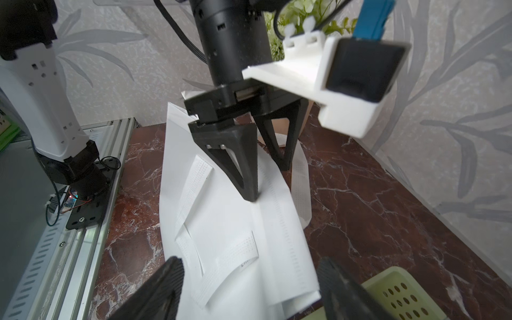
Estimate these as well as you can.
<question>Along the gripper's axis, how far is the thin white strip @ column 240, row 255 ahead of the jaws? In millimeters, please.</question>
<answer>52</answer>
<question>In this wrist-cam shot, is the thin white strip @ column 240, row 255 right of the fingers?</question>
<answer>No.</answer>
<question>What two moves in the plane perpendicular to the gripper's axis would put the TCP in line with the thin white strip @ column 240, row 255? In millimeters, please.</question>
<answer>10 to the left, 61 down</answer>
